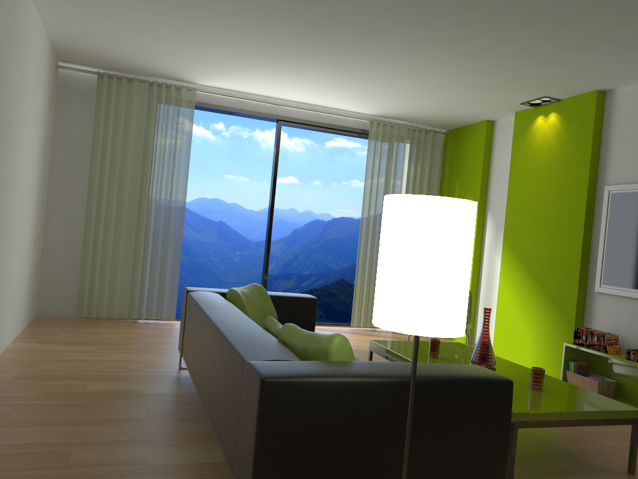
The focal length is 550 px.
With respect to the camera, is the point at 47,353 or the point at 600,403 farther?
the point at 47,353

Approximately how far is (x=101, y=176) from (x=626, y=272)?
5088mm

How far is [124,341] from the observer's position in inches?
195

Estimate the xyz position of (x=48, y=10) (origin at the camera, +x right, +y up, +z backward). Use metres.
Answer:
(-2.08, 1.76, -4.25)

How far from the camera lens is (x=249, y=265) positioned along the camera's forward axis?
12769mm

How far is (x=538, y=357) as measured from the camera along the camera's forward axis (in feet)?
17.5

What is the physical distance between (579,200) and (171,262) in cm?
417

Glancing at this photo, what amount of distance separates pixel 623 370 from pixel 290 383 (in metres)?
3.78

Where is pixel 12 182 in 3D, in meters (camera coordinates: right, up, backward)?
(-2.22, 0.41, -4.00)

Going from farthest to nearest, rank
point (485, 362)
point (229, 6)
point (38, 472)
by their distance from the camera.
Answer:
point (229, 6)
point (485, 362)
point (38, 472)

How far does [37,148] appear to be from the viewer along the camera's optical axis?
16.0 feet

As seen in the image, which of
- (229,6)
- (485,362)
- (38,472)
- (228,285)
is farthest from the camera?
(228,285)

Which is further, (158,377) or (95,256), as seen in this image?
(95,256)

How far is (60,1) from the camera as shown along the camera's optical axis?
13.3 feet

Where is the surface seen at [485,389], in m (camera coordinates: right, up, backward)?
(0.62, -0.56, -2.08)

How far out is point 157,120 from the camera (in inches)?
236

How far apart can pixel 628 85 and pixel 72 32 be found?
4.78 metres

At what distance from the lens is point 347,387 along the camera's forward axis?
1.89 metres

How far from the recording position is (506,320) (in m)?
5.82

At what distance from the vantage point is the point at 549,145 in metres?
5.45

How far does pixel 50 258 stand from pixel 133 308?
992mm

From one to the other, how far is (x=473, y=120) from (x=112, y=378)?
192 inches

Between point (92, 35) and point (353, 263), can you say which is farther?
point (353, 263)
